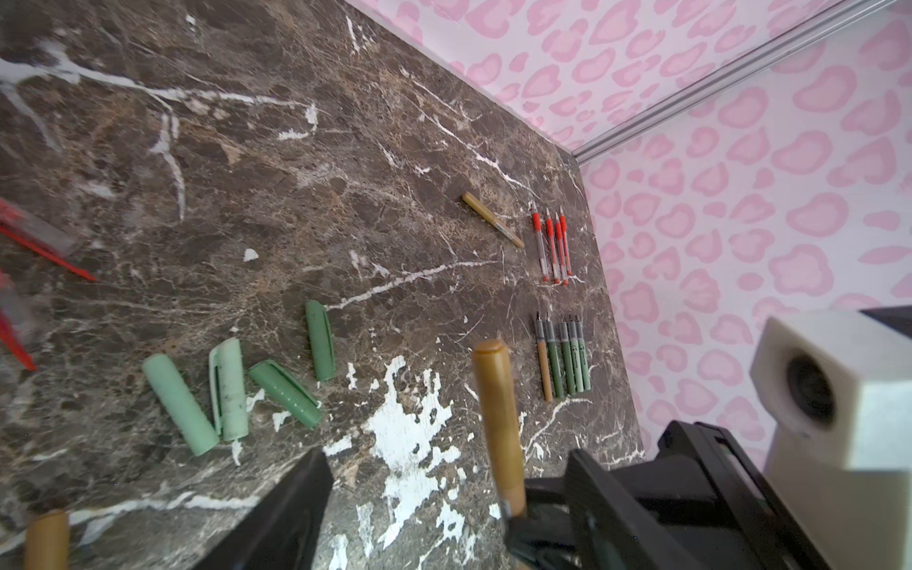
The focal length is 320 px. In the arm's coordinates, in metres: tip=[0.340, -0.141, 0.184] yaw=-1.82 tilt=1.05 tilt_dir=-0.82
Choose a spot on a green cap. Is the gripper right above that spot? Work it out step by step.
Green cap: at (270, 375)
Where the gripper would land: (257, 438)
Gap right in the image: about -0.001 m
Gap up in the image: about 0.038 m
Image right, in the arm's axes = (cos(yaw), sin(yaw)) = (cos(-1.82), sin(-1.82)) = (-0.247, -0.969)
Image up, in the arm's axes = (-sin(yaw), cos(yaw)) = (0.969, -0.247)
Move = gap right * image right + gap up * image up = -0.001 * (-0.247, -0.969) + 0.038 * (0.969, -0.247) = (0.037, -0.008) m
New position = tip + move = (0.340, -0.141) + (0.037, -0.008) = (0.377, -0.149) m
Distance to move = sqrt(0.037^2 + (-0.008)^2) = 0.038 m
Lined up (within 0.02 m)? 0.038 >= 0.02, so no
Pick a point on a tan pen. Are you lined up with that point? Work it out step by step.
Tan pen: at (470, 198)
Where the gripper would land: (257, 438)
Gap right in the image: about 0.205 m
Gap up in the image: about 0.263 m
Image right, in the arm's axes = (cos(yaw), sin(yaw)) = (cos(-1.82), sin(-1.82)) = (-0.247, -0.969)
Image up, in the arm's axes = (-sin(yaw), cos(yaw)) = (0.969, -0.247)
Move = gap right * image right + gap up * image up = 0.205 * (-0.247, -0.969) + 0.263 * (0.969, -0.247) = (0.204, -0.264) m
New position = tip + move = (0.340, -0.141) + (0.204, -0.264) = (0.544, -0.405) m
Distance to move = sqrt(0.204^2 + (-0.264)^2) = 0.334 m
Lined up (within 0.02 m)? 0.334 >= 0.02, so no
